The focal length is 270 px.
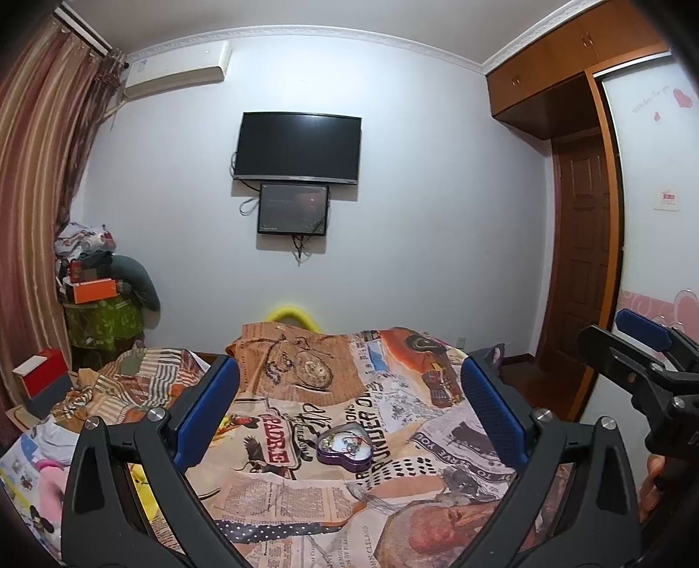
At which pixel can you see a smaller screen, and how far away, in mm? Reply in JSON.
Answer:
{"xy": [293, 210], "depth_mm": 1452}

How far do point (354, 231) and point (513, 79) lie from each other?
1674mm

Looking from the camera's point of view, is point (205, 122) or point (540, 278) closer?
point (205, 122)

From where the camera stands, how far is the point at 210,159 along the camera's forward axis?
1380 mm

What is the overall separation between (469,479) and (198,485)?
16.90 inches

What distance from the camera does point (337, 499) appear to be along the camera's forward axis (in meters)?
0.304

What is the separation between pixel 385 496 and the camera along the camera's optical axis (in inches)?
11.00

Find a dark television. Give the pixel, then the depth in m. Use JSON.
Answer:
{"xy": [297, 147], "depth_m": 1.395}

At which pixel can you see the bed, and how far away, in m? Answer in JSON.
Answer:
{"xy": [306, 503], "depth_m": 0.287}

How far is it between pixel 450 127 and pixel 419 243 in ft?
2.956

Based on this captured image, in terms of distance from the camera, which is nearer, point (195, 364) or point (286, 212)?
point (195, 364)

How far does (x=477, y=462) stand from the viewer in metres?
0.340

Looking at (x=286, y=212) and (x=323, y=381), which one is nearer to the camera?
(x=323, y=381)

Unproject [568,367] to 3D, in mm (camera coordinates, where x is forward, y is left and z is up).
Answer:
(1508, -1716, -673)

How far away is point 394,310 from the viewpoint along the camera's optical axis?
5.685 feet

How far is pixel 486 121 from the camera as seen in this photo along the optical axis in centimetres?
162.6

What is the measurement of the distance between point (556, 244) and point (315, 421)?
2.272 meters

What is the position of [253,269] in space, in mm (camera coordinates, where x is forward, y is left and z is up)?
(1542, 582, 71)

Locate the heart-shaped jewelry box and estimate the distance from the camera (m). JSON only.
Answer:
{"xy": [345, 450], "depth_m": 0.401}

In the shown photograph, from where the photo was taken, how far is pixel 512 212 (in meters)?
1.775

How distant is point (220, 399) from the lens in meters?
0.093
